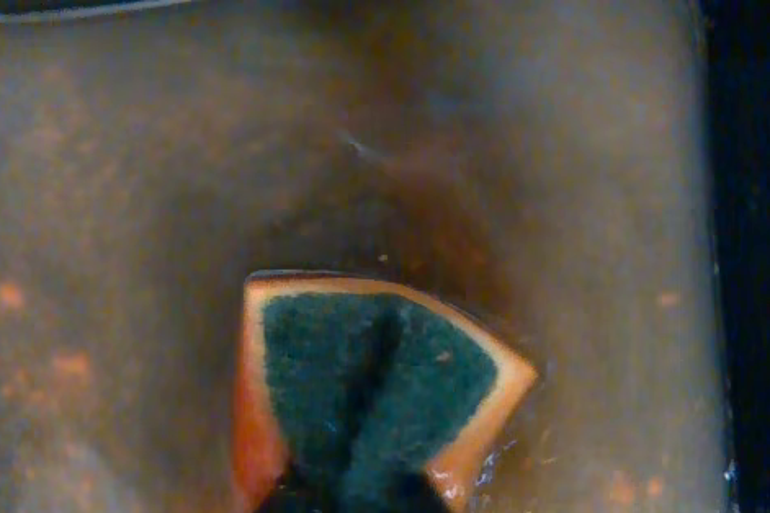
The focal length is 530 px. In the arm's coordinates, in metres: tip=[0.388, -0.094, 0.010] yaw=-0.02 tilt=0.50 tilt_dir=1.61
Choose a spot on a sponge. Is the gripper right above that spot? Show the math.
Sponge: at (381, 368)
Where the gripper would land: (348, 483)
Offset right in the image ≈ 0.006 m
Offset up in the image ≈ 0.022 m
Image right, in the arm's axes = (cos(yaw), sin(yaw)) = (cos(-0.02), sin(-0.02)) = (1.000, -0.020)
Image up, in the arm's axes = (-sin(yaw), cos(yaw)) = (0.020, 1.000)
Move = offset right · image right + offset up · image up = 0.006 · (1.000, -0.020) + 0.022 · (0.020, 1.000) = (0.006, 0.022) m
New position = tip + move = (0.388, -0.094) + (0.006, 0.022) = (0.394, -0.072) m
Length of the move = √(0.006² + 0.022²) = 0.023 m
Lined up (within 0.02 m)? 0.023 ≥ 0.02, so no
